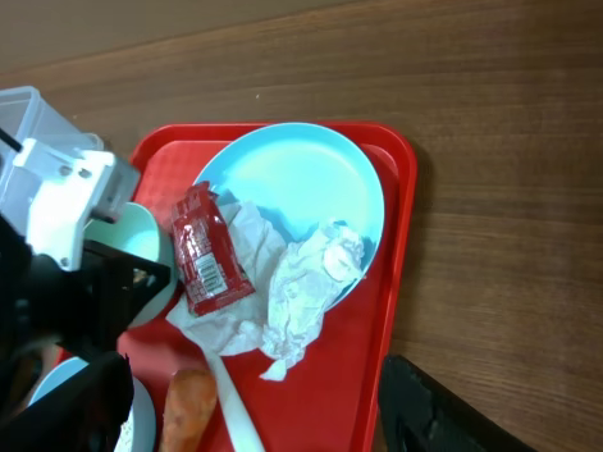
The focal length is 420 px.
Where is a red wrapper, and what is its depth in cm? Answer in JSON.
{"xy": [218, 284], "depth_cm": 33.0}
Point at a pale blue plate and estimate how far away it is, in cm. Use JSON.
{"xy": [291, 168], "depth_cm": 38.1}
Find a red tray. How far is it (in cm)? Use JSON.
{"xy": [314, 411], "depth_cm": 30.2}
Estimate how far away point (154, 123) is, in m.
0.492
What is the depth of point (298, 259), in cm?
30.9
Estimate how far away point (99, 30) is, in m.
0.550
